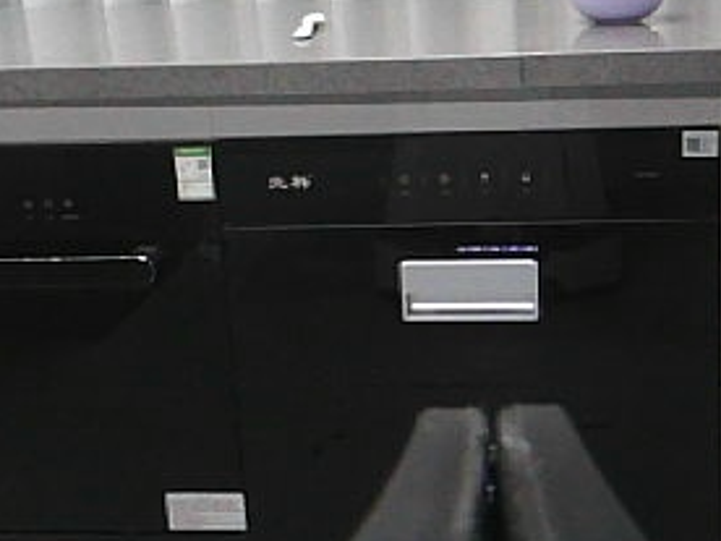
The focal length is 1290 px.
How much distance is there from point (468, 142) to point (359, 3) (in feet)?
1.84

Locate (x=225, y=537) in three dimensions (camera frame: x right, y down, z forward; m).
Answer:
(-0.166, 0.335, 1.700)

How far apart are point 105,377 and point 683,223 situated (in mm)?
728

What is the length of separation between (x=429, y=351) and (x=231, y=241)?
270mm

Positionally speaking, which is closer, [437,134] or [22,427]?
[437,134]

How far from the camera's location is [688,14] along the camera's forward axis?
1.65 m

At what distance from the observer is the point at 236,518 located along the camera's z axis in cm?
168.8

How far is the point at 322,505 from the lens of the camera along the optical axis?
1660mm

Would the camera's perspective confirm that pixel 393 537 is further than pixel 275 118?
No

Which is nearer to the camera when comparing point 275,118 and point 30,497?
point 275,118

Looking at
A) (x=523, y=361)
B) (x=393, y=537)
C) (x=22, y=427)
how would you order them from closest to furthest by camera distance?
(x=393, y=537) < (x=523, y=361) < (x=22, y=427)

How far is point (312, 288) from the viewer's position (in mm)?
1567

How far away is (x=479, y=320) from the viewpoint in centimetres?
154.0

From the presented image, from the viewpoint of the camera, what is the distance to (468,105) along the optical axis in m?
1.46

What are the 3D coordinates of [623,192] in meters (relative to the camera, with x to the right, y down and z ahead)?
(0.299, -0.088, 1.455)

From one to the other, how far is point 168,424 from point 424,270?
0.38 metres

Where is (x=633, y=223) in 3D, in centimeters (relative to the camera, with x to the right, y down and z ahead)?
(31.3, -5.3, 146.5)

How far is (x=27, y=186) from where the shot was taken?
159.1 centimetres

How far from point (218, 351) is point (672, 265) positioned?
55.8cm

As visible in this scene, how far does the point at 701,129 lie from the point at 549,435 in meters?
1.36

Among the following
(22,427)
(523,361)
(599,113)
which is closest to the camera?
(599,113)

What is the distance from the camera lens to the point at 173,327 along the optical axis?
1615 millimetres

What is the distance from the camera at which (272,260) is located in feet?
5.13
